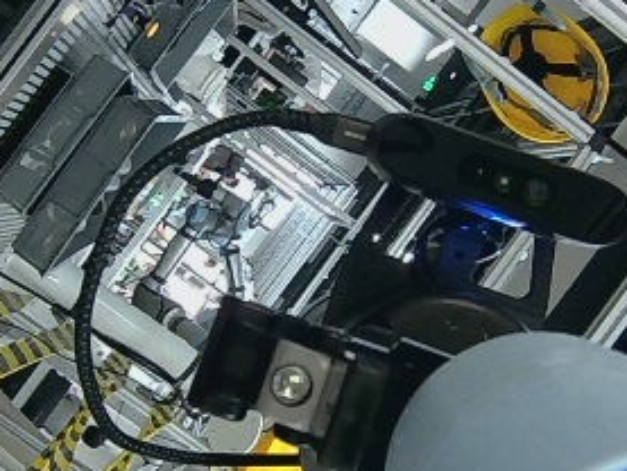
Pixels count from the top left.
Operator: What's the depth to pixel [517, 103]? Answer in a sentence.
Robot: Pixel [517, 103] has a depth from the camera of 2.205 m.
Operator: What's the depth to pixel [603, 204]? Answer in a sentence.
Robot: Pixel [603, 204] has a depth from the camera of 0.337 m.
Operator: What's the depth to pixel [30, 168]? Answer in a sentence.
Robot: Pixel [30, 168] has a depth from the camera of 1.988 m.
Operator: What's the depth to pixel [35, 130]? Answer in a sentence.
Robot: Pixel [35, 130] has a depth from the camera of 1.980 m.
Operator: What's the depth to pixel [560, 202]? Answer in a sentence.
Robot: Pixel [560, 202] has a depth from the camera of 0.336 m.
Operator: What's the depth to pixel [392, 318]? Answer in a sentence.
Robot: Pixel [392, 318] has a depth from the camera of 0.322 m.
